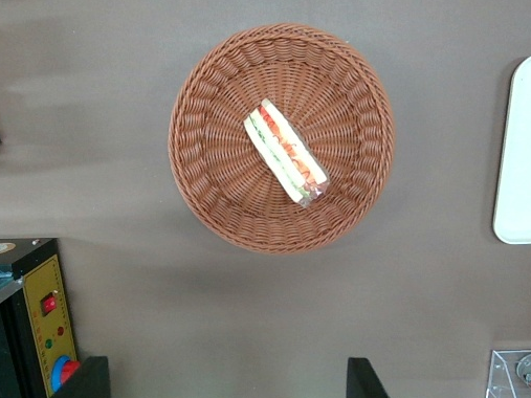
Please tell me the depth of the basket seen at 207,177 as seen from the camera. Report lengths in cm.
Close to 58.1cm.
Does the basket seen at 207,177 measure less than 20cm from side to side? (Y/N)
N
